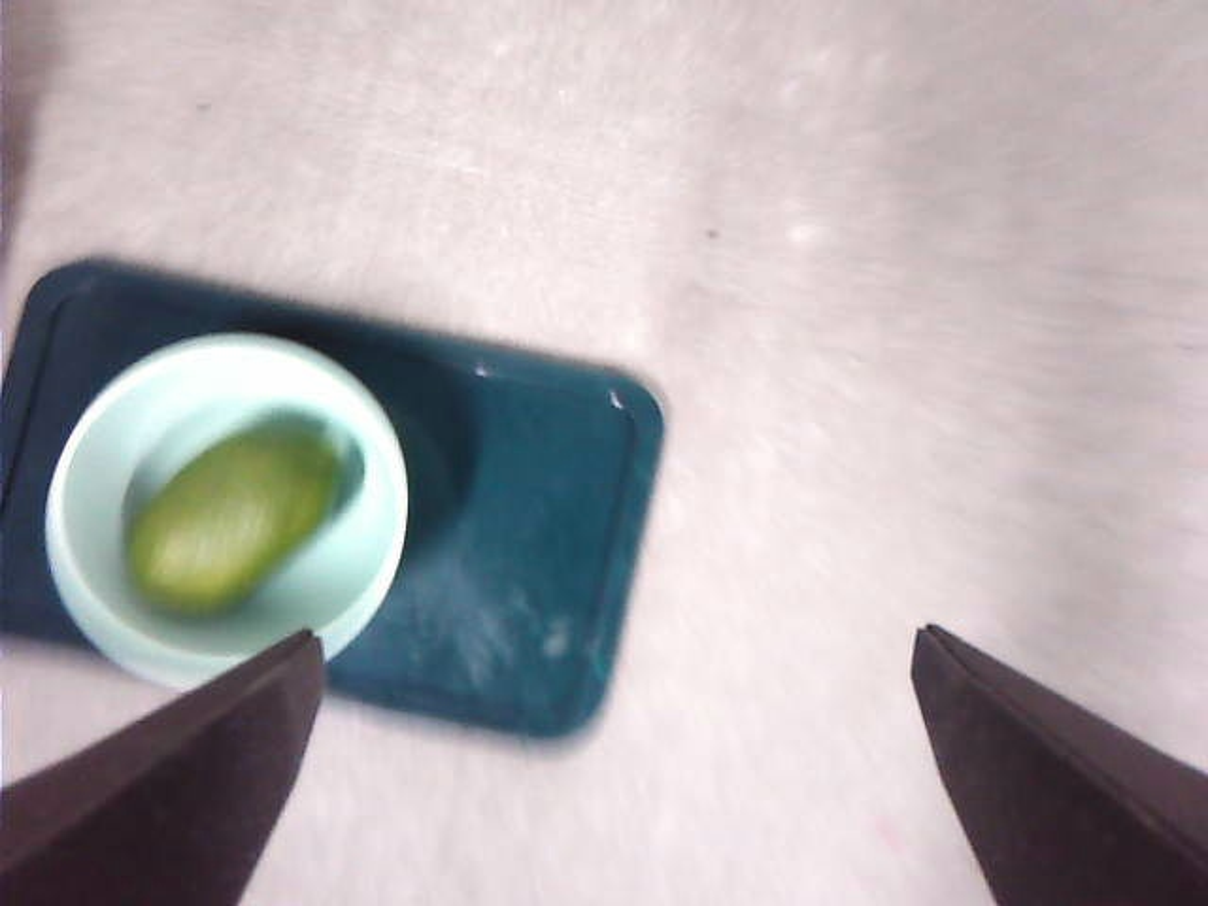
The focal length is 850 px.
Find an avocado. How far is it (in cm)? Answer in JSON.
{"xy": [240, 508], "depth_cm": 30.1}
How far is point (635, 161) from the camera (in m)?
0.374
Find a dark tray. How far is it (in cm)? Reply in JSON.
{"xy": [531, 453], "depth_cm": 36.1}
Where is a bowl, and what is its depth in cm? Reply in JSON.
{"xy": [202, 387], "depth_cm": 30.8}
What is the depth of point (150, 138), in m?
0.359
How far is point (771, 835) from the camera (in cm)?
36.4
